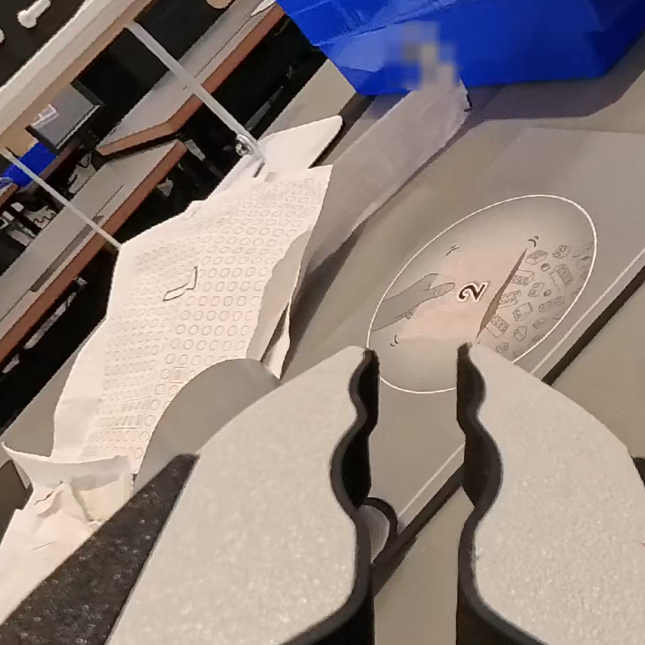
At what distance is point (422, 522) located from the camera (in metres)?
0.190

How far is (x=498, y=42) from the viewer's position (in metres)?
0.330

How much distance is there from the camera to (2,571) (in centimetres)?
33.1

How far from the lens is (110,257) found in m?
1.808

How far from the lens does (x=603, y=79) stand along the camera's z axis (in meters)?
0.301

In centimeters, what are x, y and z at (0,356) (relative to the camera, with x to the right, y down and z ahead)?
(-72.0, 10.0, 155.9)

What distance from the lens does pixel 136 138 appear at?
1964 mm

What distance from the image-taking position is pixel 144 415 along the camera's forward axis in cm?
34.4

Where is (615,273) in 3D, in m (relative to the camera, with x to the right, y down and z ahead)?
(0.104, -0.016, 0.204)

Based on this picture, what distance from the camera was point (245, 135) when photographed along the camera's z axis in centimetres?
57.1

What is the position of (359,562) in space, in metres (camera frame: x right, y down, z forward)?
(0.005, 0.030, 0.073)

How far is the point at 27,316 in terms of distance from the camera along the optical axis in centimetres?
157.9
